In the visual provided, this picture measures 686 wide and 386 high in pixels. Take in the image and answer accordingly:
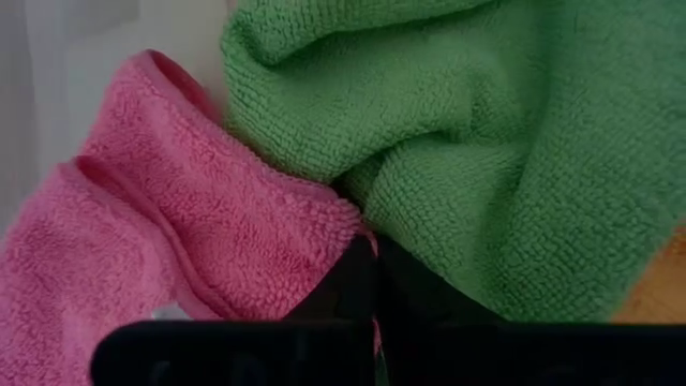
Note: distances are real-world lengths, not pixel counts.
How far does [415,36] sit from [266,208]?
0.247ft

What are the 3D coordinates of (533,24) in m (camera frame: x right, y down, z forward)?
(0.059, -0.055, 0.109)

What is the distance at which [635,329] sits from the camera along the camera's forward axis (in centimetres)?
3.5

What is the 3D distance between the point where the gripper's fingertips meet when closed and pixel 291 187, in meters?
0.035

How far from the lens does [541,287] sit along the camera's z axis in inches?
3.70

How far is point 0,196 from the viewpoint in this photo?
6.92 inches

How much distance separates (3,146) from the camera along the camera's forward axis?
0.179 meters

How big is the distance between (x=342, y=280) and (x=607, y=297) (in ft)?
0.229

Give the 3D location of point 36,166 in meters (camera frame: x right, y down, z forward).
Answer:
(-0.155, -0.015, 0.173)

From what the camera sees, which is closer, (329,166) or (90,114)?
(329,166)

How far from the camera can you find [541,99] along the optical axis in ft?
0.349

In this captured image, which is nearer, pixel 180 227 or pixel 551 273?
pixel 551 273

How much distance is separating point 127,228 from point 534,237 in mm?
136

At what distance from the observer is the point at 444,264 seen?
99mm

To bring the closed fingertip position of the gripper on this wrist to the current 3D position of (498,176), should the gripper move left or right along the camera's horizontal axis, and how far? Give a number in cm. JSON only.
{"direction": "right", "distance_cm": 3.6}

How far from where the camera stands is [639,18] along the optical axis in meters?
0.084

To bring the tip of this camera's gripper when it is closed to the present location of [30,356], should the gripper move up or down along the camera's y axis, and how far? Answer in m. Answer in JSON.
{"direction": "down", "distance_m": 0.044}

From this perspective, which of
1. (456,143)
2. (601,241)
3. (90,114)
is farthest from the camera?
(90,114)

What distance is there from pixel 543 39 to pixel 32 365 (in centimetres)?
22.0

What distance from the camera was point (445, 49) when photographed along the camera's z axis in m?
0.112

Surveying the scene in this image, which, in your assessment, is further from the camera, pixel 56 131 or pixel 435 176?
pixel 56 131

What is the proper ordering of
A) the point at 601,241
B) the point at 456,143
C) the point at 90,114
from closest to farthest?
1. the point at 601,241
2. the point at 456,143
3. the point at 90,114

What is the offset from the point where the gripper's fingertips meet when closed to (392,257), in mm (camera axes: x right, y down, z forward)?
(2, -3, -22)

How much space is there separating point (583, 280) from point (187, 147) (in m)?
0.127

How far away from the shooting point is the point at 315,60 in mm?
118

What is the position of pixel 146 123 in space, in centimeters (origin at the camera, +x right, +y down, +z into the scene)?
(-7.2, -2.6, 12.5)

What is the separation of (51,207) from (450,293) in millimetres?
145
